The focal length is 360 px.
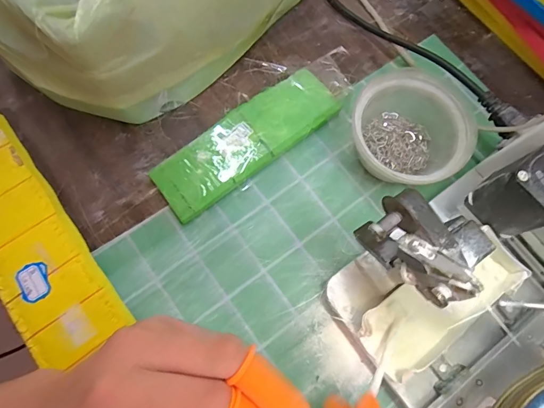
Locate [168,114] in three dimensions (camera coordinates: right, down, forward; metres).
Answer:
(-0.098, -0.085, 0.345)

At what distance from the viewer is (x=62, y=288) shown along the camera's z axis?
0.904ft

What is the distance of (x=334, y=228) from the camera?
32.4 cm

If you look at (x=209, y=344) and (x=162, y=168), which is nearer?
(x=209, y=344)

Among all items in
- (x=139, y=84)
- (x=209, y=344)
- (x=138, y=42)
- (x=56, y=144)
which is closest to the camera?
(x=209, y=344)

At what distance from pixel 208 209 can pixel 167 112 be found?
10.5 centimetres

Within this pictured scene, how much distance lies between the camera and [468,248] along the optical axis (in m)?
0.196

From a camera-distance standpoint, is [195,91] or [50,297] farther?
[195,91]

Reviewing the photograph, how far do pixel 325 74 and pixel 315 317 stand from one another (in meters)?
0.228

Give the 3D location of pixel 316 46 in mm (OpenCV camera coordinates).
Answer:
(46, -161, 374)

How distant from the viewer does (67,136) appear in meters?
0.337

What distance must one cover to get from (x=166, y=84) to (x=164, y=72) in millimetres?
15

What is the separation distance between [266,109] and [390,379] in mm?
246

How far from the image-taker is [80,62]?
0.257 metres

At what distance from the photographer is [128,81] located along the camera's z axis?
29.5 cm

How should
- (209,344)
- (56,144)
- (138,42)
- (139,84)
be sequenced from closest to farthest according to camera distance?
(209,344), (138,42), (139,84), (56,144)

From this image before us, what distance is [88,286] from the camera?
276 mm

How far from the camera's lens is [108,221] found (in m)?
0.316

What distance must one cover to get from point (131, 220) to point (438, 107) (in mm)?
283

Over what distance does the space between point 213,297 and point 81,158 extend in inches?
6.81

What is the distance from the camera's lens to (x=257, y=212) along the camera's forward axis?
1.055 ft

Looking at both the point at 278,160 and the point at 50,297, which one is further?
the point at 278,160

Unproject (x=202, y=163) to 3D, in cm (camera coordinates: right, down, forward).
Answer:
(-6.2, -3.5, 32.1)
